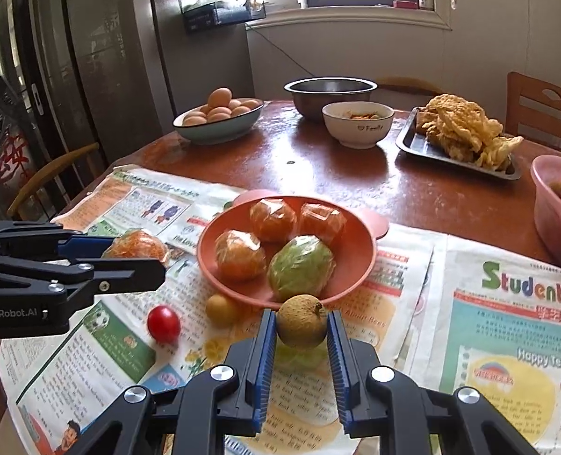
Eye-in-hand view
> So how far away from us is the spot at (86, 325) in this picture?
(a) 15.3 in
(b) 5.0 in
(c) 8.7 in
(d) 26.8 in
c
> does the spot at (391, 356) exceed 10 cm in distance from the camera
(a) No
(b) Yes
b
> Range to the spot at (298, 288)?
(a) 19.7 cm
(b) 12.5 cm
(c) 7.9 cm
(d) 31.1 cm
a
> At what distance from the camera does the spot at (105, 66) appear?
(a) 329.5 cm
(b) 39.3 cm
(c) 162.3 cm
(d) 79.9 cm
d
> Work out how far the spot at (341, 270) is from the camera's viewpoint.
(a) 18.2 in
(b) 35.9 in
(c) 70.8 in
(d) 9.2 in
d
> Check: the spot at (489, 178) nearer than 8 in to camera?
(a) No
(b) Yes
a
